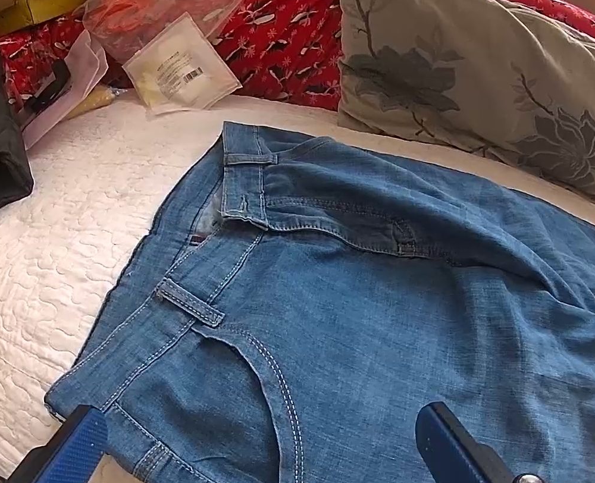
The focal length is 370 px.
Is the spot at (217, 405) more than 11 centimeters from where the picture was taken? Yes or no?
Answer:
Yes.
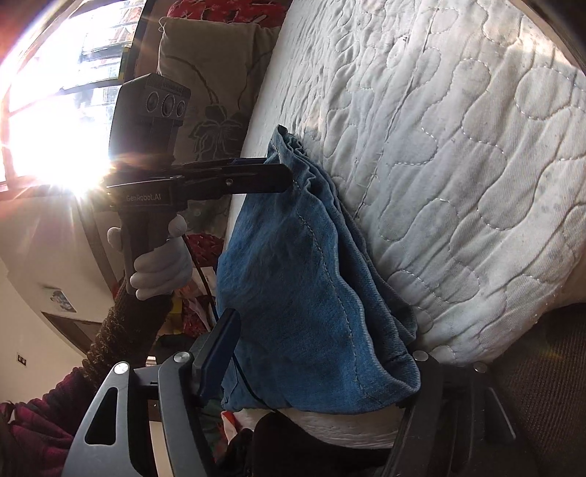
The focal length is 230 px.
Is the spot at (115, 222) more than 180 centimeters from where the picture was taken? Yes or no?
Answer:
No.
